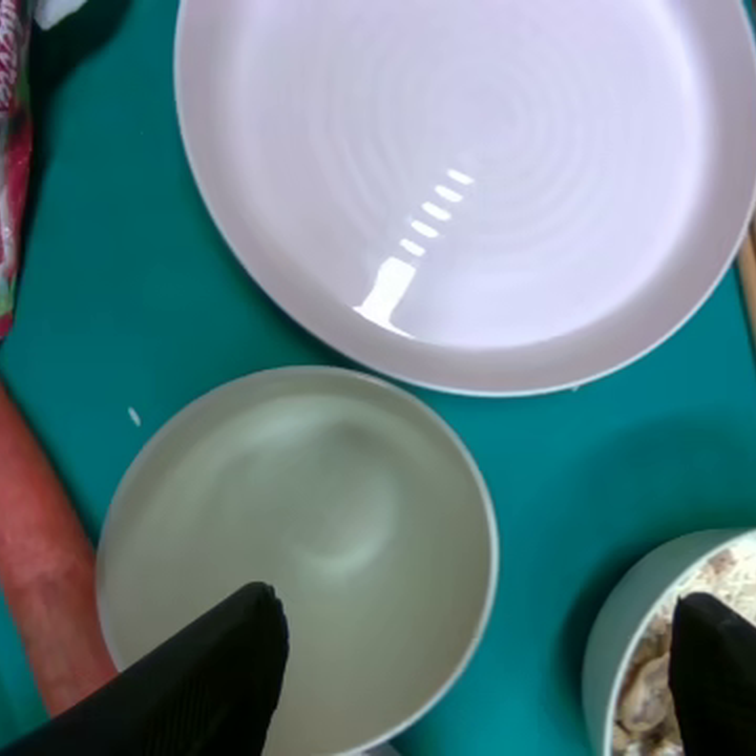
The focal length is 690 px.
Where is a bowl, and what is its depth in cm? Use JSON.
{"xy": [313, 521], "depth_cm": 15.4}
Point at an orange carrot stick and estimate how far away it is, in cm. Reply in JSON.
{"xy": [38, 544], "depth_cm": 18.0}
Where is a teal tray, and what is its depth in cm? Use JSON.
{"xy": [626, 463], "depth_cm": 24.1}
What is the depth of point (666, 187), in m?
0.24
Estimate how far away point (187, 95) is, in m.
0.19
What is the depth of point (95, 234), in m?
0.20
